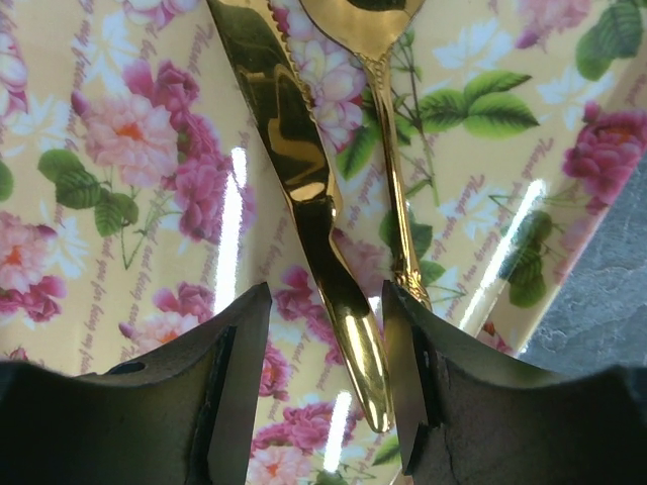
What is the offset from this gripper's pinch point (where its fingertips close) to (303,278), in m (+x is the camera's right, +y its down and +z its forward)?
(-0.008, -0.005, 0.002)

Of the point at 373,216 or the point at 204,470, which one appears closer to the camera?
the point at 204,470

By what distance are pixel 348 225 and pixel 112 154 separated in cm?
8.5

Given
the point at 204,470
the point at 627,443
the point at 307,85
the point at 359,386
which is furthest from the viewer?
the point at 359,386

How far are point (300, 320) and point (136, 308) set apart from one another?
0.212ft

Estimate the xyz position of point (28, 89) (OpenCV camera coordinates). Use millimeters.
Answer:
(-98, -50, 128)

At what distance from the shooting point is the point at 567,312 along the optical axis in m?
0.17

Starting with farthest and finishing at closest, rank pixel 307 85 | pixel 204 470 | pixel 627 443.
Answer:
pixel 307 85
pixel 204 470
pixel 627 443

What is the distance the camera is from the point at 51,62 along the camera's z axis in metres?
0.12

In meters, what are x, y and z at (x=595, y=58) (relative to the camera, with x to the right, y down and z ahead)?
(0.087, -0.060, 0.127)

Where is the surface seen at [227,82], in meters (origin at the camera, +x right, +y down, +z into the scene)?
(-0.033, -0.052, 0.127)

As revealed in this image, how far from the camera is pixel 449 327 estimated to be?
10.7 centimetres

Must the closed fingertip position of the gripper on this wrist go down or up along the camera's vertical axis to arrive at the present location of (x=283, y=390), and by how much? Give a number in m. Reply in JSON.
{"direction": "down", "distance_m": 0.045}

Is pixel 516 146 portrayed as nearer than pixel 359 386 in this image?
Yes

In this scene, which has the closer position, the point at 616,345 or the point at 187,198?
the point at 187,198

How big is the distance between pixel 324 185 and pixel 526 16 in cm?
8.2

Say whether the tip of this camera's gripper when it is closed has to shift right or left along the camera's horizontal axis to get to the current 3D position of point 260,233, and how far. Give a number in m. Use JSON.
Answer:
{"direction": "left", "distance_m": 0.024}

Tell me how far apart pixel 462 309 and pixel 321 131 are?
0.09 metres

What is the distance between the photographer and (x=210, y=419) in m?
0.08

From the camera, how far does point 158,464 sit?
0.202ft

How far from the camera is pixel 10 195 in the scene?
140mm

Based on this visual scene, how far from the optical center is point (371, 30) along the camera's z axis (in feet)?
0.38

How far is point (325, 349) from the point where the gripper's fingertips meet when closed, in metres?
0.03

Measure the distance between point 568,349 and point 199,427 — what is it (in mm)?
163

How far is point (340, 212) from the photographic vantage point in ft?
0.47

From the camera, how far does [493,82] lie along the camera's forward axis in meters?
0.13
